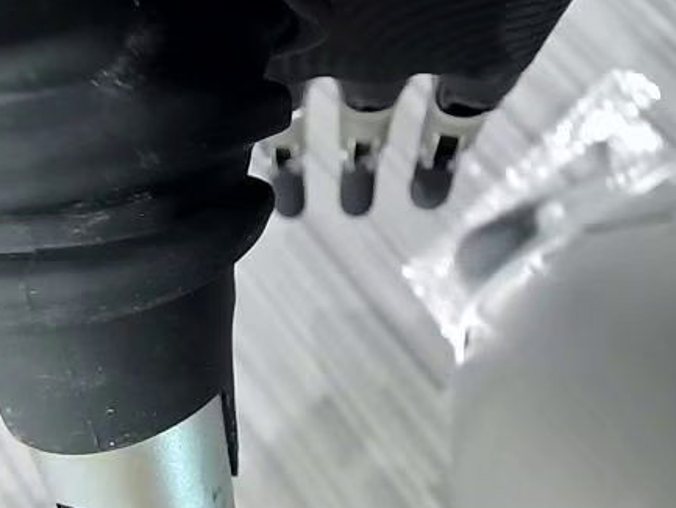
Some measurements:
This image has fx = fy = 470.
Query: Looking at this photo, what's the depth of the point at (320, 230)?
Result: 60.6 cm.
Query: What's the distance to the point at (348, 243) from the camera position?
Result: 59.9 cm.
Query: I want to know how far the point at (317, 388) is from the camera.
Result: 61.5 cm.
Query: distance from camera to the point at (225, 310)?
Result: 7.3 cm.
